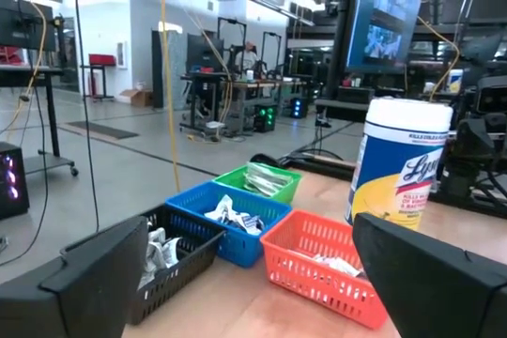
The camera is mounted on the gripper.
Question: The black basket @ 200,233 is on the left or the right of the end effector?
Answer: Left.

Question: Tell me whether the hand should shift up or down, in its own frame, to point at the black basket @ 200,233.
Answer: Down.

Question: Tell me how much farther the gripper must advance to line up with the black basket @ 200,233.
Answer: About 25.1 cm.

